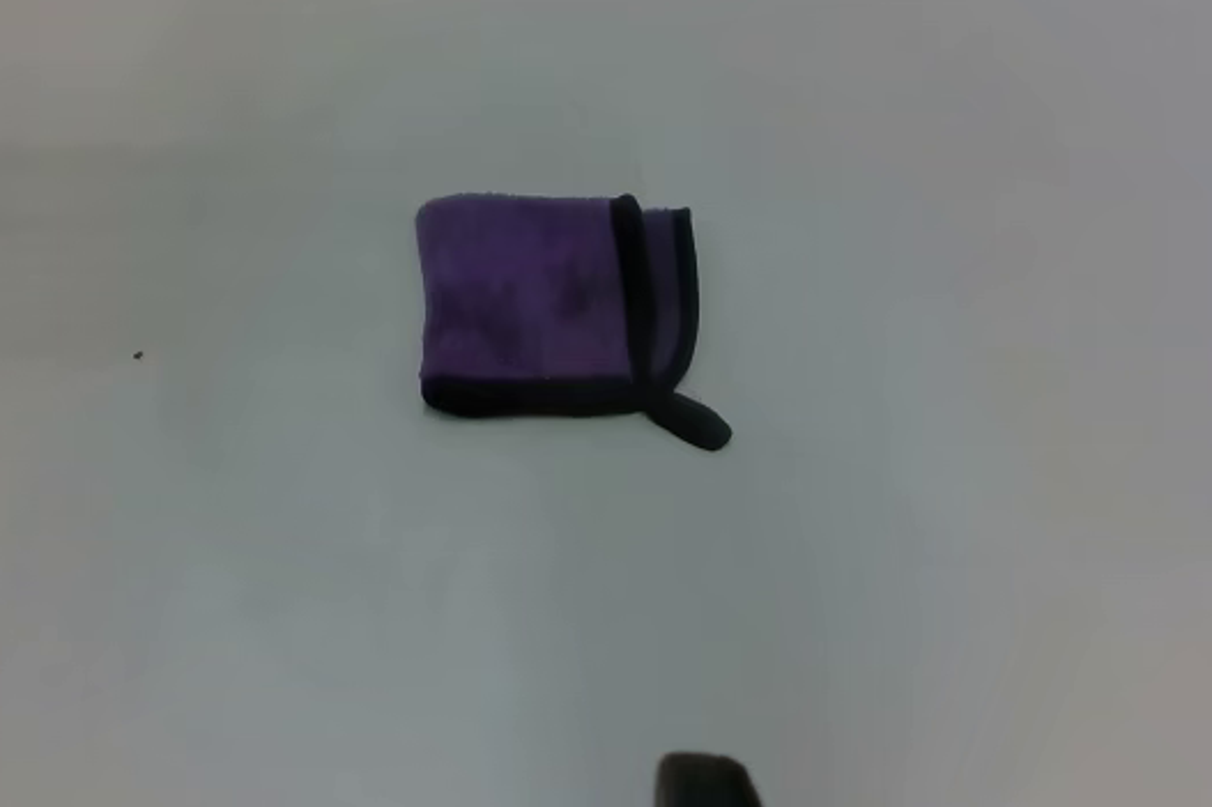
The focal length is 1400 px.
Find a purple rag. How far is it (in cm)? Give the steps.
Position in the image: (560, 297)
Edges: (426, 323), (697, 323)
Apparent size = 697 - 426 = 271 px
True size ≈ 11.5 cm
Distance from the camera = focal length · true size / apparent size = 1400 · 11.5 / 271 = 59.4 cm
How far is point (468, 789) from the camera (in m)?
0.489
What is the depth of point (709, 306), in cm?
60.7
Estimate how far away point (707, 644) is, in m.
0.518
